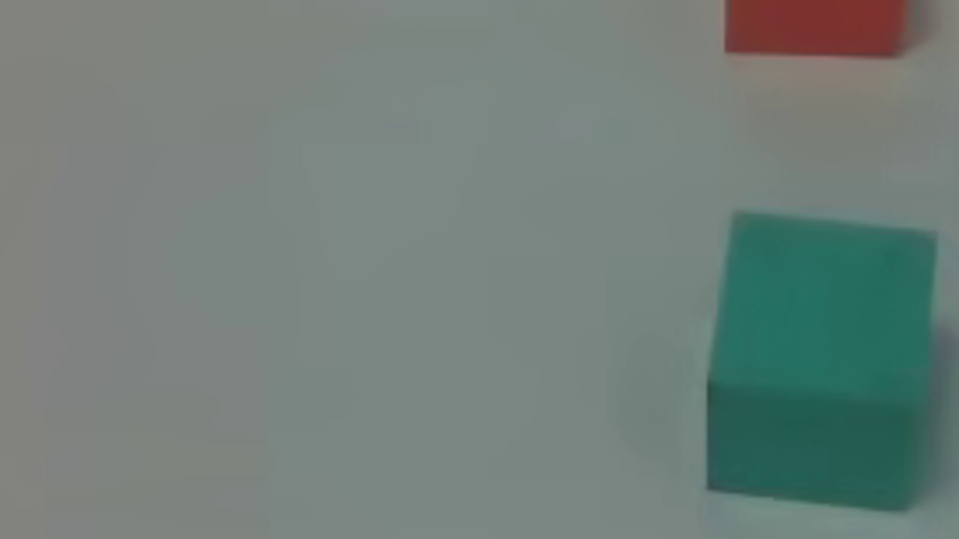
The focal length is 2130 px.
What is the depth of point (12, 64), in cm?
48.3
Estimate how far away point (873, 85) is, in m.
0.488
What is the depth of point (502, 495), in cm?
41.6
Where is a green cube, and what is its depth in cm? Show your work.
Location: (824, 355)
Edge pixels: (806, 497), (837, 223)
Apparent size = √((837 − 806)² + (497 − 223)²) = 276 px
Actual size ≈ 5.3 cm
Distance from the camera = focal length × actual size / apparent size = 2130 × 5.3 / 276 = 40.9 cm
